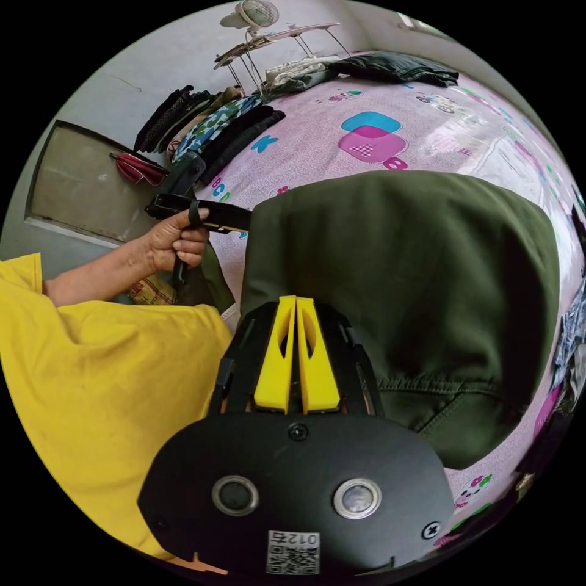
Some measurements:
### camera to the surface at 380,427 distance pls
~4.3cm.

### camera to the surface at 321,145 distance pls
~29.7cm.

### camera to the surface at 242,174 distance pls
~38.9cm.

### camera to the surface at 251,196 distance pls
~35.2cm.

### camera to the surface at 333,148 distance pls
~28.3cm.

